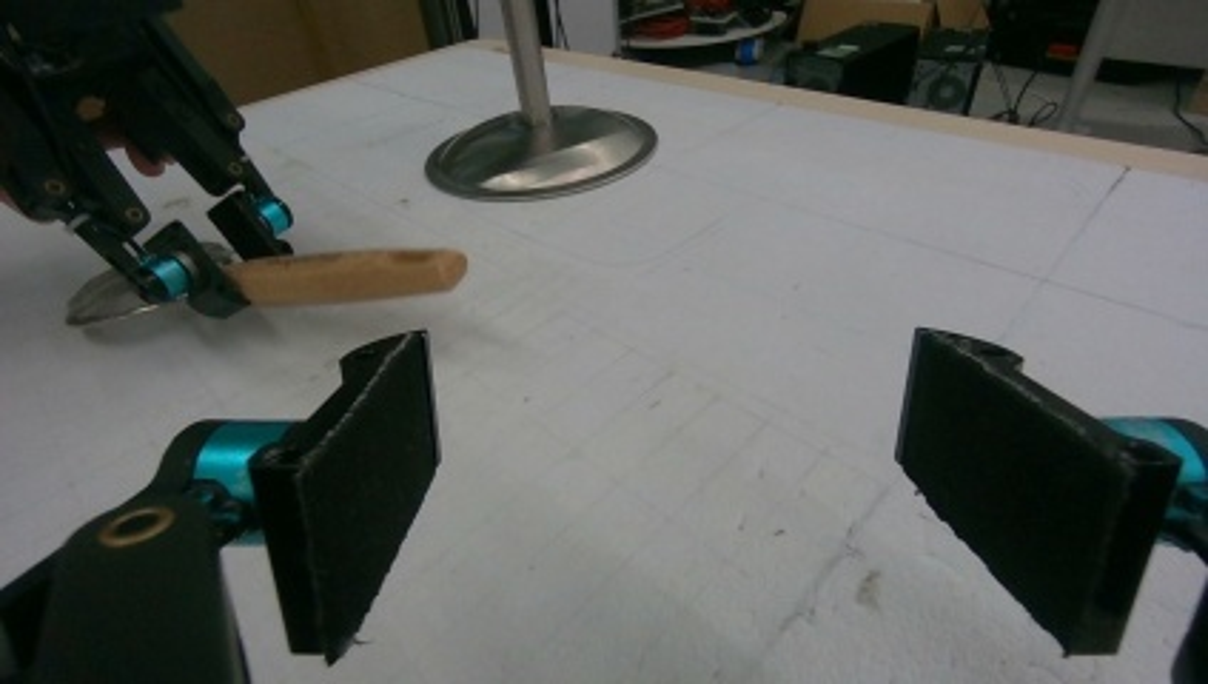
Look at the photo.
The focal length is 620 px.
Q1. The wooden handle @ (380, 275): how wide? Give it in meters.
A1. About 0.018 m.

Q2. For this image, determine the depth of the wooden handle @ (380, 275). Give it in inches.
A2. About 8.8 in.

